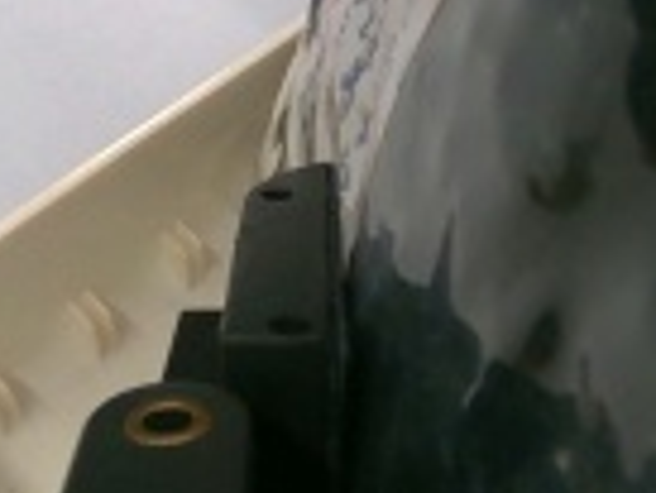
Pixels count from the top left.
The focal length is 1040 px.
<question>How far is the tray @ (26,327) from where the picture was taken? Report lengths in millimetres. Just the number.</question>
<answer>207</answer>
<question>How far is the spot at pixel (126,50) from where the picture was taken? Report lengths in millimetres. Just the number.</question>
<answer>262</answer>
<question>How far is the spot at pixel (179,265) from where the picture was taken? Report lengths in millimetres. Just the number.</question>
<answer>232</answer>
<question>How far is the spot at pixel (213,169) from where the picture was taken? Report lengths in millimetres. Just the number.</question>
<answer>221</answer>
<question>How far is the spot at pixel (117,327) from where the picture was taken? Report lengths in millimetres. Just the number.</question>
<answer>225</answer>
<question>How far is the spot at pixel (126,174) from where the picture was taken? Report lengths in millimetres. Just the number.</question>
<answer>199</answer>
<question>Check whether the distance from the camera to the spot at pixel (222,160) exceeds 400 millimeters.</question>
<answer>No.</answer>
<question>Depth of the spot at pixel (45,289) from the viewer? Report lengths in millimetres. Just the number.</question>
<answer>203</answer>
